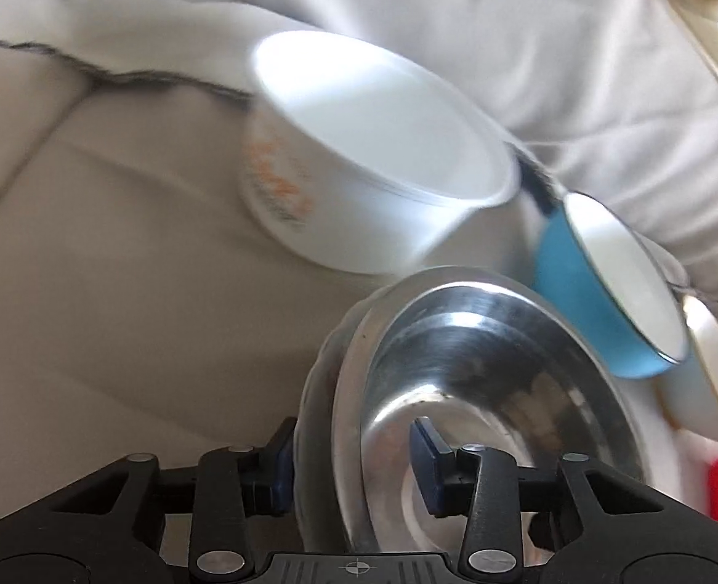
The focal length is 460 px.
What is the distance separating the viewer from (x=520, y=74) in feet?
1.303

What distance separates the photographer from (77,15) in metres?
0.270

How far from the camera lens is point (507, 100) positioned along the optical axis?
0.419 metres

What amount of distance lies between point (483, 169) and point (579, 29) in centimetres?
27.5

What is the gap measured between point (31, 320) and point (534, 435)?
0.223 metres

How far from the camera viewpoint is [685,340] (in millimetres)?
268

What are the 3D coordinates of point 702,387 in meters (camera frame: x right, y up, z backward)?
(0.266, -0.070, -0.278)

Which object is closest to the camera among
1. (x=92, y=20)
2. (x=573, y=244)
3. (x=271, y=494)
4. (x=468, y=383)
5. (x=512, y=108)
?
(x=271, y=494)

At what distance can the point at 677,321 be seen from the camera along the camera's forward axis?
0.286m

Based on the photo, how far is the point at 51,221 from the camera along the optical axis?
185mm

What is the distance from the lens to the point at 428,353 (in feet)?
0.600

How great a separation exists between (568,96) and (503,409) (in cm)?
36.1

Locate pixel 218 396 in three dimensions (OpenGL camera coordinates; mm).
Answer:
(-55, -41, -172)

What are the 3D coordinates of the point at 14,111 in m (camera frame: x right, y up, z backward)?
(-0.208, 0.113, -0.206)

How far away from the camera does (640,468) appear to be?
150 mm

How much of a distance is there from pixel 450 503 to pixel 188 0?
41.5 cm

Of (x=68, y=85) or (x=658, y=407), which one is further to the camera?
(x=658, y=407)

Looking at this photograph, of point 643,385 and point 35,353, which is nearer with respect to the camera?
point 35,353

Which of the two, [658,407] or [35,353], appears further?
[658,407]

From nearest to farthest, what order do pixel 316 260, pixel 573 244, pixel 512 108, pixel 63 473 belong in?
pixel 63 473, pixel 316 260, pixel 573 244, pixel 512 108

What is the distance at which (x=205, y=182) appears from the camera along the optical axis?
9.17 inches

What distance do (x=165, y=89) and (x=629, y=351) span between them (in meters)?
0.336

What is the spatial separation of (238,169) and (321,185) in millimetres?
89
